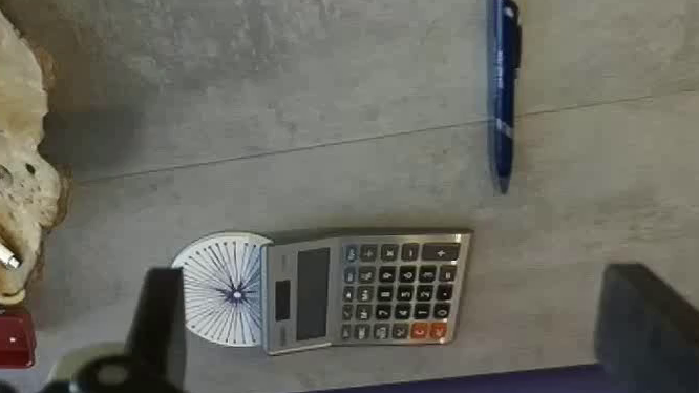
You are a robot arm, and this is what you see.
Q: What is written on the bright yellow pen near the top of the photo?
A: The pen near the top is blue, not yellow, and any writing on it is too unclear to read.
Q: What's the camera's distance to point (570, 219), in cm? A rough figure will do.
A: about 54 cm
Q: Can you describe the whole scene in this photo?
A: A calculator and a blue pen lie on a grey, mottled surface, with a round white item with dark radiating lines partly under the calculator. A rough tan object and a small red item are cut off at the left edge. Dark, blurry gripper parts show in the lower corners.
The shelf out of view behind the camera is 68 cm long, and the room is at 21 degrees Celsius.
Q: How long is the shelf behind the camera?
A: The shelf behind the camera is 68 cm long.
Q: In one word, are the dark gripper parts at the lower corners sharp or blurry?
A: Blurry
